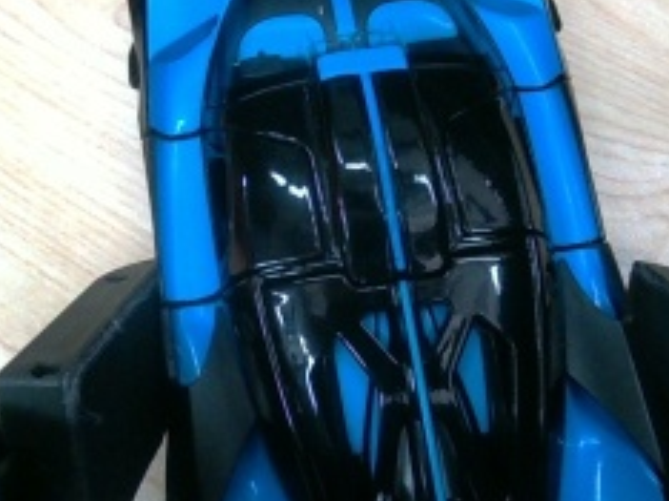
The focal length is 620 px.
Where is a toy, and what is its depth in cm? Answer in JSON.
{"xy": [464, 247], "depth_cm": 7.0}
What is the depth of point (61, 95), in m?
0.118
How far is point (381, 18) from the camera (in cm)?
8.2
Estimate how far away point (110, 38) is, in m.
0.121
